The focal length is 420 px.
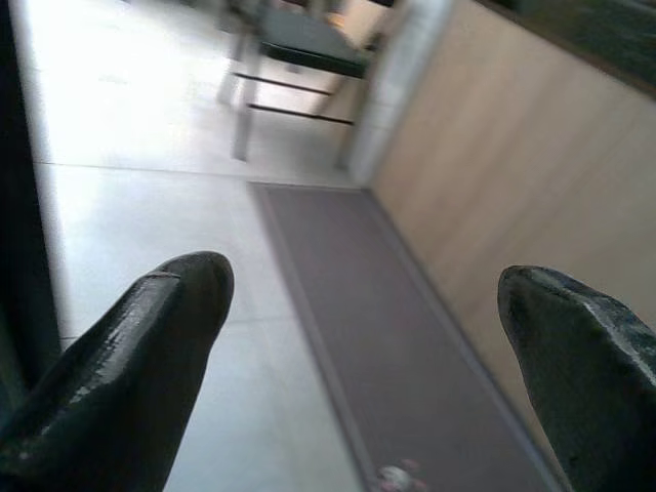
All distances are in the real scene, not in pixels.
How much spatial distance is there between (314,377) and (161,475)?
933 millimetres

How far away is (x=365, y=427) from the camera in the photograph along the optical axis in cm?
90.8

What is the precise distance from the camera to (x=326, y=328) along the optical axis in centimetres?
108.3

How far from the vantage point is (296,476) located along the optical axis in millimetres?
803

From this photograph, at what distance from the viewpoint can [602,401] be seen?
0.067m

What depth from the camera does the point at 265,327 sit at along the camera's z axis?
103.1cm

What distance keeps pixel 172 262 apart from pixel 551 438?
83 millimetres

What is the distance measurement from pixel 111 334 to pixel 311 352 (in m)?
0.985

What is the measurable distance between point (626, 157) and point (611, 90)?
146 mm

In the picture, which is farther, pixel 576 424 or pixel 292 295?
pixel 292 295

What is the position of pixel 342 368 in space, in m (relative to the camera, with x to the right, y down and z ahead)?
(0.034, 0.308, 1.004)

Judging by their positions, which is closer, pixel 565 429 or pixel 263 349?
pixel 565 429

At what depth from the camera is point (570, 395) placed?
0.245 feet

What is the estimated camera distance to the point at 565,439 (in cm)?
7.7

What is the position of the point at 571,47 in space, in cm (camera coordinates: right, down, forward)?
(55.1, -44.0, 94.1)

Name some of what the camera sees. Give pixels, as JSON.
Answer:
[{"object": "brown runner", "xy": [380, 338]}]

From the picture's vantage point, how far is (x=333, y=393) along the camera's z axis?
0.949 meters
